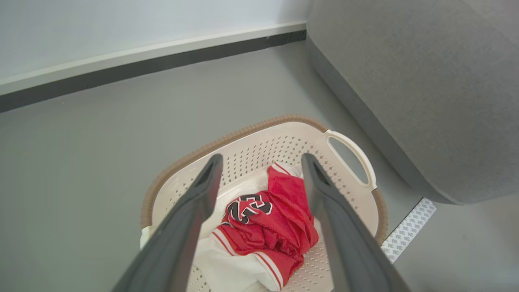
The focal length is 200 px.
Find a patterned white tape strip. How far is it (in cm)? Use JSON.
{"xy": [397, 241], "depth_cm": 39.7}
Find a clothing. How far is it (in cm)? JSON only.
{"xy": [264, 236], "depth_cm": 32.4}
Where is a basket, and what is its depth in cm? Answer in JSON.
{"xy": [276, 140], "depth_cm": 34.8}
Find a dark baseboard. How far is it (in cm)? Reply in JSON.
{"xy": [42, 92], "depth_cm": 37.2}
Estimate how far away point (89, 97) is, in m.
0.417
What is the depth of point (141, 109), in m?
0.428
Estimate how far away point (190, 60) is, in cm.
50.6
